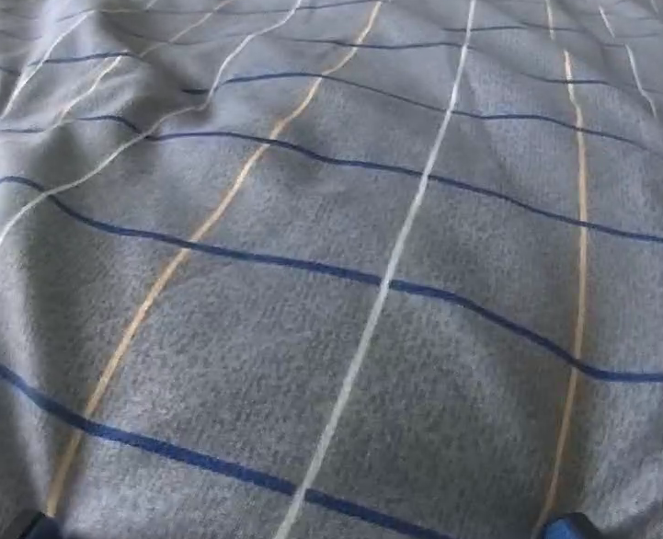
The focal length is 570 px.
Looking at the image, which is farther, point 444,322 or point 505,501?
point 444,322

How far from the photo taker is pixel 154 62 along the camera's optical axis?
0.24 metres

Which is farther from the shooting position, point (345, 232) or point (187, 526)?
point (345, 232)

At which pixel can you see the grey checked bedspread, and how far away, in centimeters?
(307,208), 15.2 centimeters

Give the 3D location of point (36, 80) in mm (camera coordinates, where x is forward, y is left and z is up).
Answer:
(232, 135, 94)

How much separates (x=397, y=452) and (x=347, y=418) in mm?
11

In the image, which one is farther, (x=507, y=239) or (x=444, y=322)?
(x=507, y=239)

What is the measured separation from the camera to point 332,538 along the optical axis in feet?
0.27

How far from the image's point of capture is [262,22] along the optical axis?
0.28 metres

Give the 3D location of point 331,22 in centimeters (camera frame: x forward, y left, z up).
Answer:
(26.8, -0.1, 12.5)

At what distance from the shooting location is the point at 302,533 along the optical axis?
84 millimetres

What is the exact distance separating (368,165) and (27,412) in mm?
116

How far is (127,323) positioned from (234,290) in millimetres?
25

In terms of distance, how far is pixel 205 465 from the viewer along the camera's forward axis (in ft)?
0.30

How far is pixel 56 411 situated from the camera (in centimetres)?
10.0

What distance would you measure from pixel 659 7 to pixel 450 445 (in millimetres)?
579

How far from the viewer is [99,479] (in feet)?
0.30

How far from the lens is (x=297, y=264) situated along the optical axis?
0.438 feet
